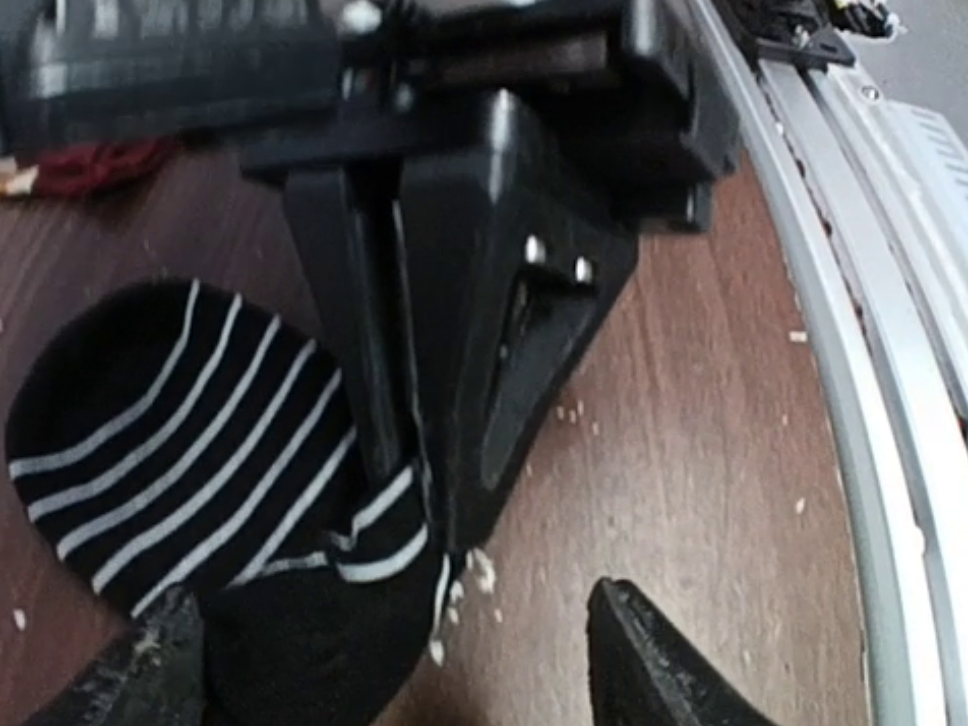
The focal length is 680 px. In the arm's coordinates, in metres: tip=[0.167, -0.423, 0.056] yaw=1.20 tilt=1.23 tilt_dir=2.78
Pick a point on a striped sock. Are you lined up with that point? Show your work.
Striped sock: at (177, 452)
Going straight down, the gripper lands at: (398, 653)
Error right in the image ~ -0.055 m
Error up in the image ~ 0.050 m
Image right, in the arm's axes = (cos(yaw), sin(yaw)) = (cos(1.20), sin(1.20)) = (0.362, 0.932)
Image up, in the arm's axes = (-sin(yaw), cos(yaw)) = (-0.932, 0.362)
Move = error right * image right + error up * image up = -0.055 * (0.362, 0.932) + 0.050 * (-0.932, 0.362) = (-0.067, -0.033) m
New position = tip + move = (0.167, -0.423) + (-0.067, -0.033) = (0.100, -0.456) m
Distance to move = sqrt((-0.067)**2 + (-0.033)**2) = 0.075 m
Lined up (within 0.02 m)? 0.075 >= 0.02, so no
